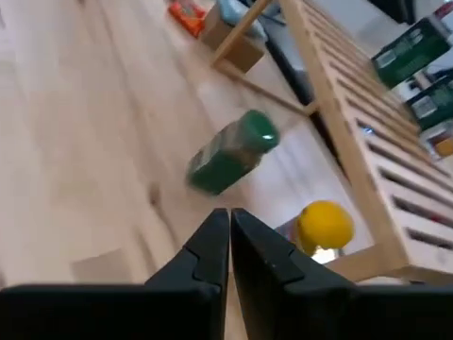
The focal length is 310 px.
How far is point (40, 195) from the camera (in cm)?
25.3
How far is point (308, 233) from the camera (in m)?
0.344
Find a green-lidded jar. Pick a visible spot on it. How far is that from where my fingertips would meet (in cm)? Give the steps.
Where the fingertips would meet: at (232, 222), depth ≈ 10.9 cm
Green-lidded jar: at (228, 157), depth ≈ 30.7 cm
Forward = object depth - fingertip depth = 30.7 - 10.9 = 19.8 cm
Right of the fingertips ≈ 1.5 cm
Down from the fingertips ≈ -3.1 cm
Total distance = √(forward² + right² + down²) = √(19.8² + 1.5² + (-3.1)²) = 20.1 cm
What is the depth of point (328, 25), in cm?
42.1
